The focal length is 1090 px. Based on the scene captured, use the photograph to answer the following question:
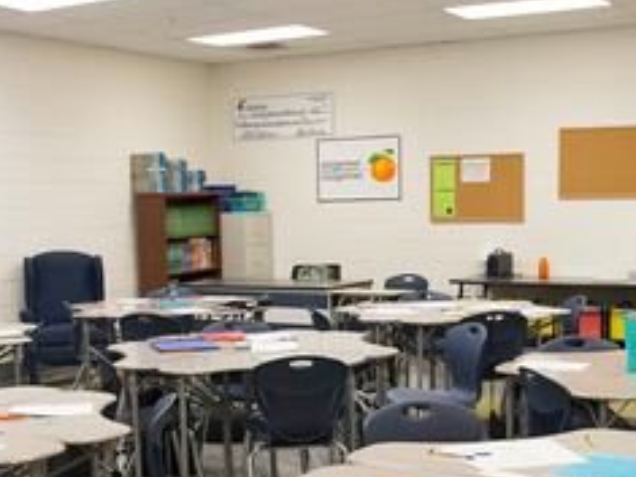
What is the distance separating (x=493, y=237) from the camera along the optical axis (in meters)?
10.7

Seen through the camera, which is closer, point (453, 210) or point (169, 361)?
point (169, 361)

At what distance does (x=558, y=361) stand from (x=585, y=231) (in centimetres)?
542

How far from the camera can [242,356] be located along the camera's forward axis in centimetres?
521

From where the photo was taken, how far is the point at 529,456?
3176 millimetres

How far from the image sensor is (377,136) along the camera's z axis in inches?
441

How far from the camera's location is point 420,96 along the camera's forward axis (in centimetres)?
1099

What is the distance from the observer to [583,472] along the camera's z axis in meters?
2.98

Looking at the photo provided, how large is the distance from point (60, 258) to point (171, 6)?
2.56 m

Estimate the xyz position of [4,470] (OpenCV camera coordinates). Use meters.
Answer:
(-1.19, 0.88, 4.04)

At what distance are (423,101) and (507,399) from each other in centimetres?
578

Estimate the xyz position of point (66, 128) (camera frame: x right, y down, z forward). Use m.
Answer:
(-2.32, -1.00, 10.11)

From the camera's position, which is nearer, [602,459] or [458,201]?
[602,459]

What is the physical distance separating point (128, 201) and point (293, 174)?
1.86 m

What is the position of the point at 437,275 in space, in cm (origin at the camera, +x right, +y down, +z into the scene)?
(119, 38, 1096)

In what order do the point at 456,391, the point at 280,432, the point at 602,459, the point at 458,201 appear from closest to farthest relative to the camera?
the point at 602,459
the point at 280,432
the point at 456,391
the point at 458,201

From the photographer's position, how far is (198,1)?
8339 millimetres

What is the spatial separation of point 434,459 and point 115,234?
310 inches

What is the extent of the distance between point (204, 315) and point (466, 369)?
7.04 feet

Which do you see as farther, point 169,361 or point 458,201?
point 458,201

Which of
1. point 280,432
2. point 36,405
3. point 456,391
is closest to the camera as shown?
point 36,405

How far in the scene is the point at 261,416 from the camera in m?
5.00

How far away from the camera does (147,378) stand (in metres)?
5.56
